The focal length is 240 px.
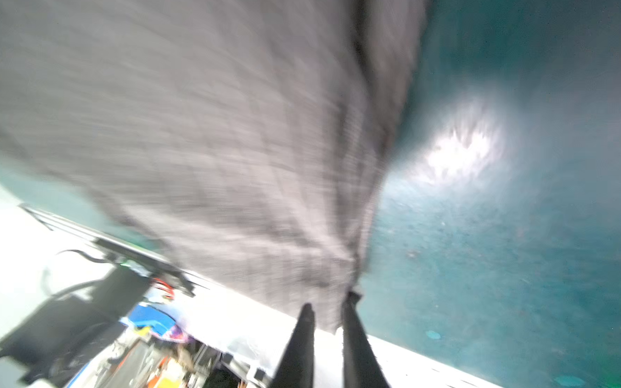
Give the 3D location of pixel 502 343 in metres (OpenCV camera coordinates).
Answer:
(0.132, 0.096, 0.160)

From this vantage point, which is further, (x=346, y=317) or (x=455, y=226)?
(x=455, y=226)

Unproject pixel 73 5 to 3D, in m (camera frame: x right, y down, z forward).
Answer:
(-0.091, -0.068, 0.092)

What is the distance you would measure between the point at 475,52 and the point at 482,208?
63mm

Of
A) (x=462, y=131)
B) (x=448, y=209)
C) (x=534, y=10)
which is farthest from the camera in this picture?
(x=448, y=209)

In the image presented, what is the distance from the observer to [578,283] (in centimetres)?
10.7

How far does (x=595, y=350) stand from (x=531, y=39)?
0.560ft

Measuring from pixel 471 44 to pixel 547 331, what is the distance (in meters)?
0.162

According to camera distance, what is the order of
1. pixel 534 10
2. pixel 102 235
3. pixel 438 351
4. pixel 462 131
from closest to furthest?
1. pixel 534 10
2. pixel 462 131
3. pixel 438 351
4. pixel 102 235

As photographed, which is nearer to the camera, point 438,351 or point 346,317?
point 346,317

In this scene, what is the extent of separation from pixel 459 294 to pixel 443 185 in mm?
82

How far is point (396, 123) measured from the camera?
9.3 cm

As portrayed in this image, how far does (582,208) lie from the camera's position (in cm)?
8.5

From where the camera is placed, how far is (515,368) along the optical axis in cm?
17.4

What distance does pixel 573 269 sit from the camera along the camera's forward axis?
4.06 inches

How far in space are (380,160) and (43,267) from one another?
792mm

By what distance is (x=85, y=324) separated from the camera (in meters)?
0.315

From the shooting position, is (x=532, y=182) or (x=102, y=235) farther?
(x=102, y=235)

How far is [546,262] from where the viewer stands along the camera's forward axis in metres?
0.107

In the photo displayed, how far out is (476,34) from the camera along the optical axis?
0.220 ft

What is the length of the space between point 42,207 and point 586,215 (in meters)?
0.709

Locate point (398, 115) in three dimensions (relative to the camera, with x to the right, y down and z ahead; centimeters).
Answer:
(3.5, -2.9, 9.1)

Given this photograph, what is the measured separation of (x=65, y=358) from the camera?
0.301 m
